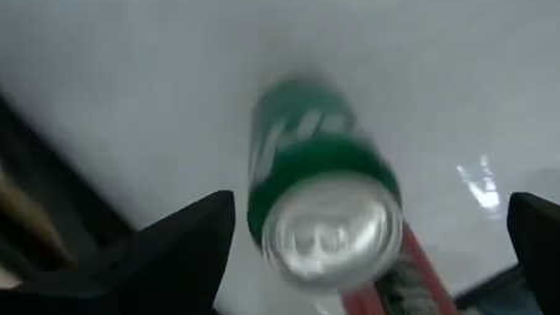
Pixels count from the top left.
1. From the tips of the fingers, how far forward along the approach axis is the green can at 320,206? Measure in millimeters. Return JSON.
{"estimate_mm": 37}
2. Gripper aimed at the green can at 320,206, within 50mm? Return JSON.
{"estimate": true}
